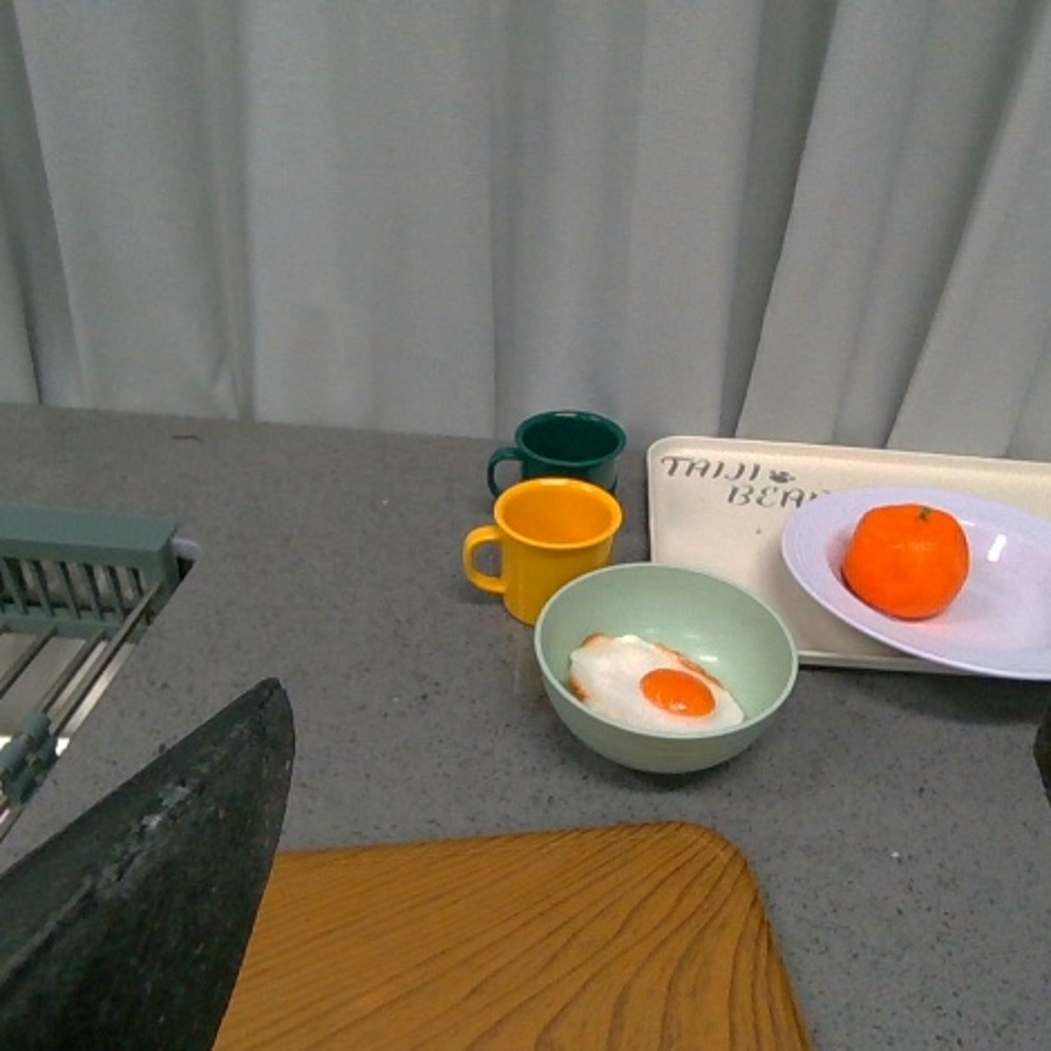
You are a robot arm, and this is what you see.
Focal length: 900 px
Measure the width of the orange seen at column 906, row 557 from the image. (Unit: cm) about 7.0 centimetres
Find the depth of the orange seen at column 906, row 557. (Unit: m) about 0.536 metres
